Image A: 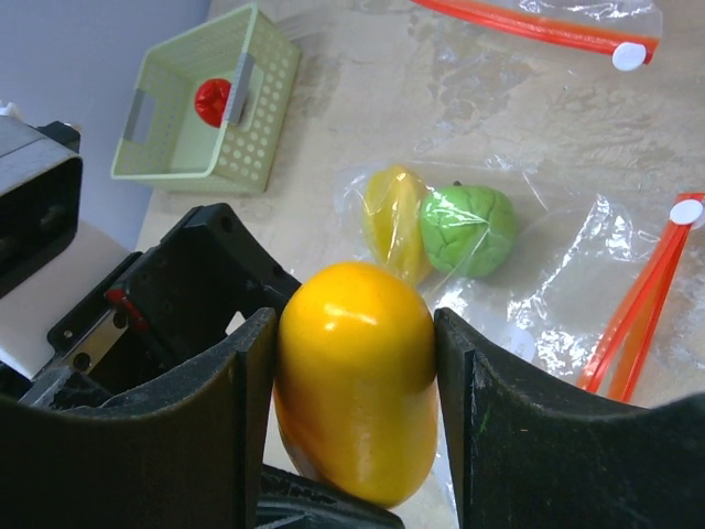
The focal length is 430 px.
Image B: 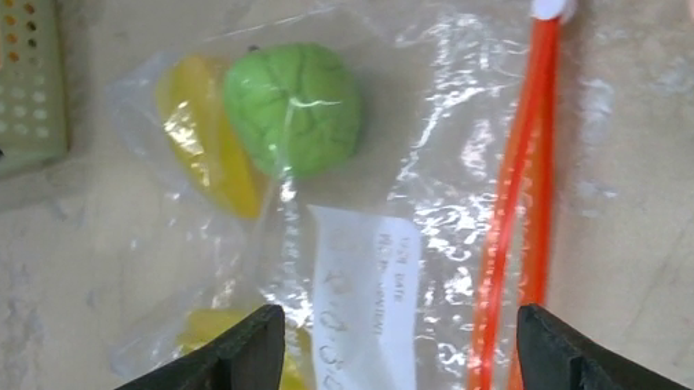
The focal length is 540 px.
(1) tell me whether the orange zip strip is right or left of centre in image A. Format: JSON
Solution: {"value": "right"}
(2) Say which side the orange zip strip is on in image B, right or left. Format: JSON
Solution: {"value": "right"}
